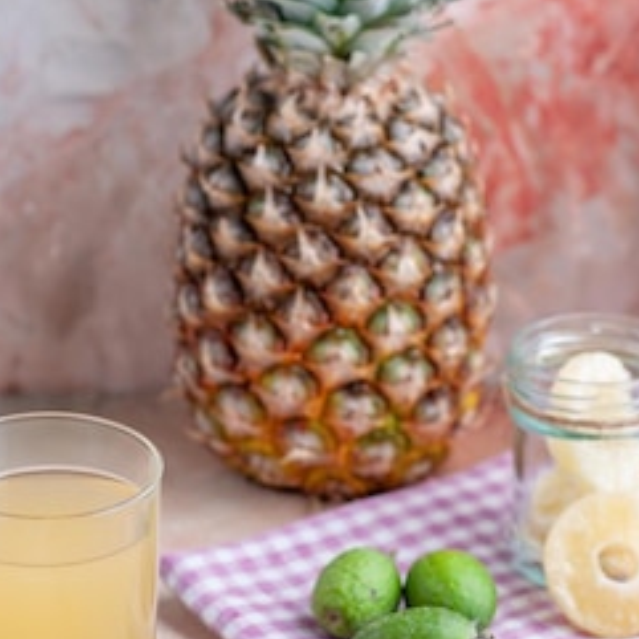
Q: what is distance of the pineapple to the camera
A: around 38.8 inches
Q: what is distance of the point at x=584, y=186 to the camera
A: around 43.6 inches
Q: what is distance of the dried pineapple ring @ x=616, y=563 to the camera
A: around 36.1 inches
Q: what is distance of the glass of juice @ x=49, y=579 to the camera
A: around 33.0 inches
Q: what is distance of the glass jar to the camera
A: around 37.3 inches
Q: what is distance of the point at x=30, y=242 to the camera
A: around 42.8 inches
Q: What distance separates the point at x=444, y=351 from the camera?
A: around 39.0 inches
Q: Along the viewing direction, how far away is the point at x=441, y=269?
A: around 38.8 inches
